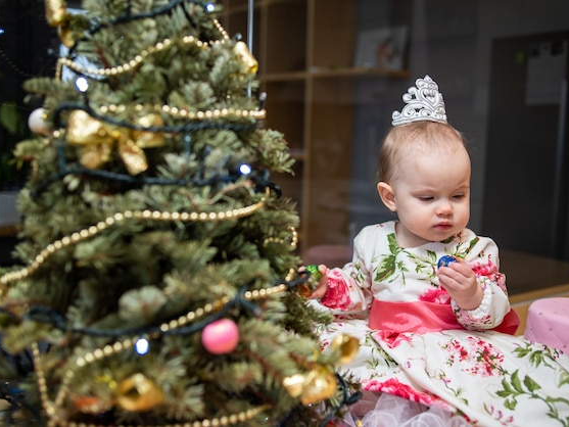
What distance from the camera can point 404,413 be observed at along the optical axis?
3.42 ft

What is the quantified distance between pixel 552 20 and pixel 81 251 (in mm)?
2610

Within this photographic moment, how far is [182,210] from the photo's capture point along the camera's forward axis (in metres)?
0.75

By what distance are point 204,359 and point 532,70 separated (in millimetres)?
2554

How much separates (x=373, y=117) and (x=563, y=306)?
1.96m

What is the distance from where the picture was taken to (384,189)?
1244 mm

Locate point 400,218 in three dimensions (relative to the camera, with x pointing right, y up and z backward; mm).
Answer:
(215, -8, -1208)

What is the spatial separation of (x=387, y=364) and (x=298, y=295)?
0.79 ft

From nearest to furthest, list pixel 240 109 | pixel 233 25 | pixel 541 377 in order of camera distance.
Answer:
pixel 240 109, pixel 541 377, pixel 233 25

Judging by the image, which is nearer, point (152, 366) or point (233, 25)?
point (152, 366)

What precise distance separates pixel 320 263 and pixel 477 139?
82cm

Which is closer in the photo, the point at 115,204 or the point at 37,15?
the point at 115,204

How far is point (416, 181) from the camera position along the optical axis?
1.16m

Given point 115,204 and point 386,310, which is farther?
point 386,310

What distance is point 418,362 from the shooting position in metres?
1.08

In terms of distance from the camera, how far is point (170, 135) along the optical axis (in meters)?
0.80

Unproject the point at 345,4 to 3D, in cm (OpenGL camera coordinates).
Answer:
(30, 103, -322)

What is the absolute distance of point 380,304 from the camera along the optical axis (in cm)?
123

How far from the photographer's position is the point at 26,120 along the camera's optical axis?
4.10 feet

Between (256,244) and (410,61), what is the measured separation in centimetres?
253

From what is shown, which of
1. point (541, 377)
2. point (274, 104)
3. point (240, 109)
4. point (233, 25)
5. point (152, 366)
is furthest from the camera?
point (274, 104)

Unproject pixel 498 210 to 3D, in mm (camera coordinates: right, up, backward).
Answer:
(935, 11, -2859)

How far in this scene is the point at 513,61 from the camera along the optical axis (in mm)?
2899
